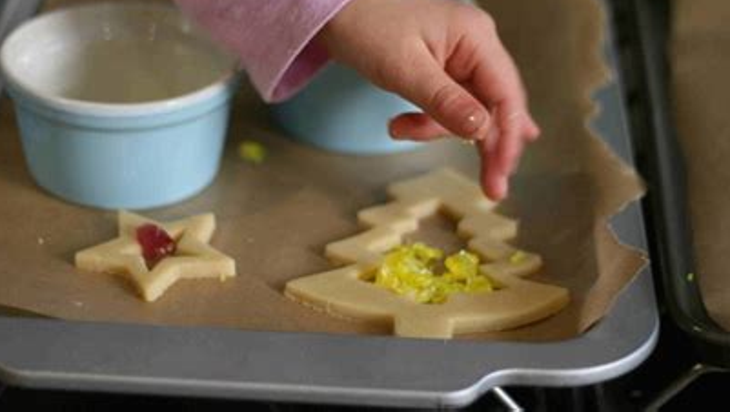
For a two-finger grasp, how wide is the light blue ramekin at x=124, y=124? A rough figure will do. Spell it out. Eighty-eight millimetres.
